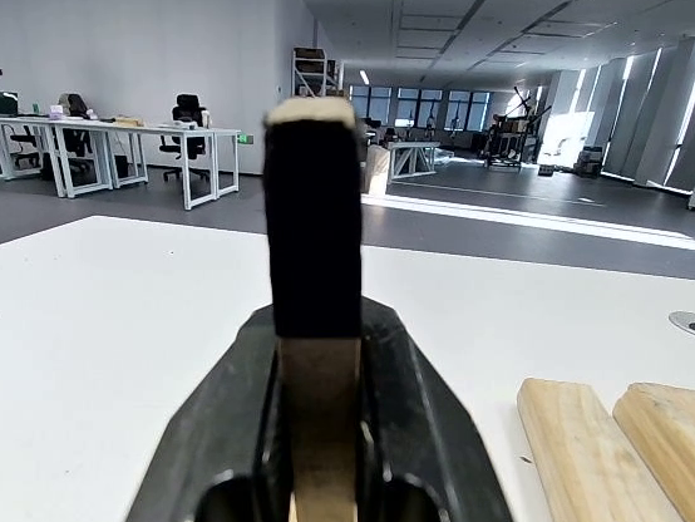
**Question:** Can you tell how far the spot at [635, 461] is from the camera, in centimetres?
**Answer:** roughly 15.6 centimetres

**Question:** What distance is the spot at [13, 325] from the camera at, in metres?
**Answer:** roughly 0.237 metres

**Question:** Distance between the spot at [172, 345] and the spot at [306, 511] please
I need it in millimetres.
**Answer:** roughly 188 millimetres

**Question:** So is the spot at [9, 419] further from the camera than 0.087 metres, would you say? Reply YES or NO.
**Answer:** YES

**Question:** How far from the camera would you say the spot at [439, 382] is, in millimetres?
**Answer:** roughly 66 millimetres

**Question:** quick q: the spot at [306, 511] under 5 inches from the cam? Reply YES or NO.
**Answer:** YES

